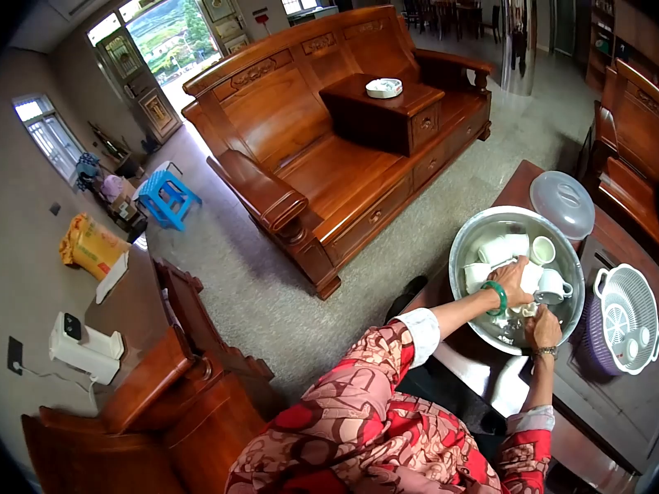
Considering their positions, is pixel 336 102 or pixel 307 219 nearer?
pixel 307 219

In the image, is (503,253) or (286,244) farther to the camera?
(286,244)

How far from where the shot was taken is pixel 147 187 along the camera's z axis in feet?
5.155

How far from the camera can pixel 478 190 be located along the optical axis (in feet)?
4.129

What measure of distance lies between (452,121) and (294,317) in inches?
52.28

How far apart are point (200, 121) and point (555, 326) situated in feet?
4.658

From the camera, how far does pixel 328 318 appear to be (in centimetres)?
115.1

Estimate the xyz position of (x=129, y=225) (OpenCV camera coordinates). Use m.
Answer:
(-2.087, -0.222, 2.024)

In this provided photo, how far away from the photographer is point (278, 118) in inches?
44.95

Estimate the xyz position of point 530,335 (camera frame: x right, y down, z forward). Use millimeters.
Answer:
(362, 162, 332)

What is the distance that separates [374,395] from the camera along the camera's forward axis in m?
0.213

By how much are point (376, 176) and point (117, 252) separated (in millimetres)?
1694

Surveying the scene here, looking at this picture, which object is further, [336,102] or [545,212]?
[336,102]

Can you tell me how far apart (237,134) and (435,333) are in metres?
1.177

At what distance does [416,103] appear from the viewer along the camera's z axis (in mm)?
853

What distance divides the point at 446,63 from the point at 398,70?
1.179ft

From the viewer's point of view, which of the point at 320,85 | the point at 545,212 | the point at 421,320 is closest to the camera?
the point at 421,320

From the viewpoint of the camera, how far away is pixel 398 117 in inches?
46.11

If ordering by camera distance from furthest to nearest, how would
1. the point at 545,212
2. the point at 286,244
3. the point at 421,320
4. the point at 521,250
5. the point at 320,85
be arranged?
the point at 320,85
the point at 286,244
the point at 545,212
the point at 521,250
the point at 421,320

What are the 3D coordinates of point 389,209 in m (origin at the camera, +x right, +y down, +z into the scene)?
(0.279, -0.177, 1.164)

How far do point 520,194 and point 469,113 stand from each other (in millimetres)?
895

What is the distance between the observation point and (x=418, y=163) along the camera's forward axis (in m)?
1.102

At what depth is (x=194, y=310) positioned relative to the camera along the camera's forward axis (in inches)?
41.34
